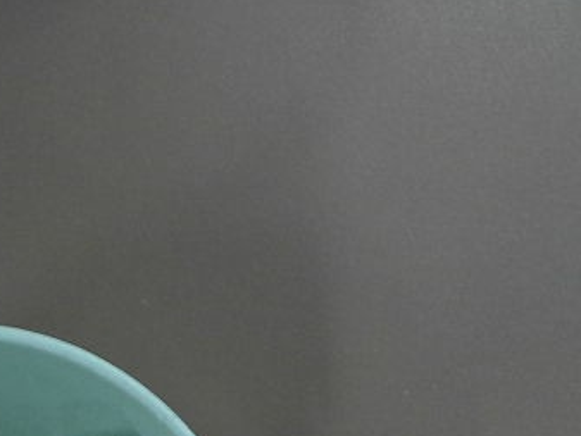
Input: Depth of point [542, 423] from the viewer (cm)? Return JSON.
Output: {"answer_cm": 22.7}
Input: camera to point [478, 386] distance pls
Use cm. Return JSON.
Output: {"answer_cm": 22.8}
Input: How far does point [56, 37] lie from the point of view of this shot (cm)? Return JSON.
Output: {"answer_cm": 23.3}
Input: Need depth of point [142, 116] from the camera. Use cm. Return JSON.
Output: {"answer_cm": 23.1}
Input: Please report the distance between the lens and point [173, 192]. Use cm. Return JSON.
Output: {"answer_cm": 22.9}
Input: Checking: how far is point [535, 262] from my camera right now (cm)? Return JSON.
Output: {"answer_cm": 23.4}
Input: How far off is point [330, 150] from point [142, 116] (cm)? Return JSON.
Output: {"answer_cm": 5.6}
